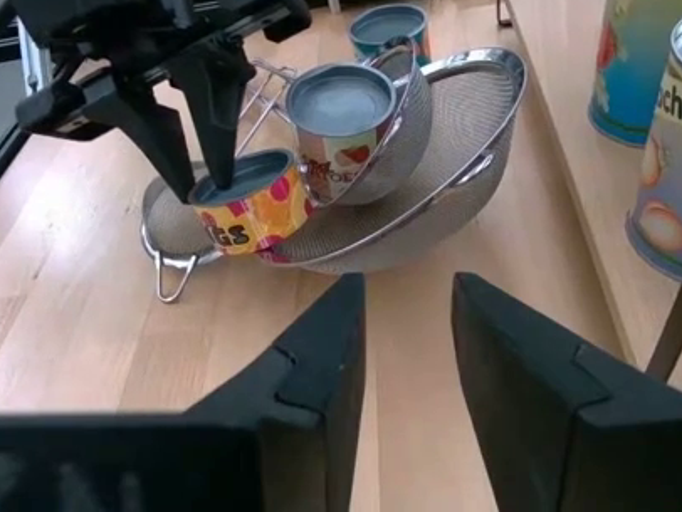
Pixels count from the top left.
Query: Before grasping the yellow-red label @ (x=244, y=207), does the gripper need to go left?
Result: Yes
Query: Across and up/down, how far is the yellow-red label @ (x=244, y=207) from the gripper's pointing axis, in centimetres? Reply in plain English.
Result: Go 7.6 cm left and 4.2 cm down.
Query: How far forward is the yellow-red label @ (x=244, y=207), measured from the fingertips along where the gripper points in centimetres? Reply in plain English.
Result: 17.1 cm in the pointing direction.
